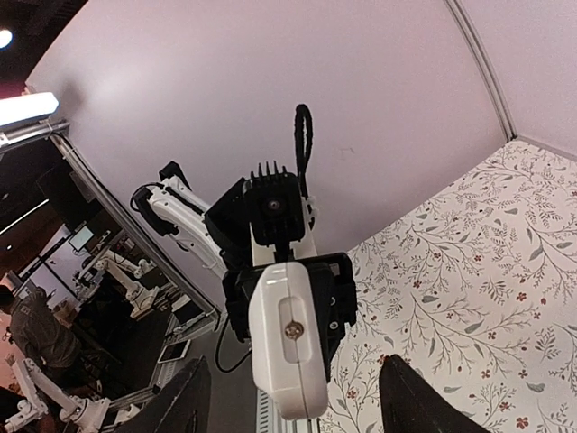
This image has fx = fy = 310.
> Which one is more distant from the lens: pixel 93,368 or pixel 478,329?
pixel 93,368
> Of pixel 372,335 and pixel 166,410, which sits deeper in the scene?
pixel 372,335
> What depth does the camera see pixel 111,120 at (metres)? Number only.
0.664
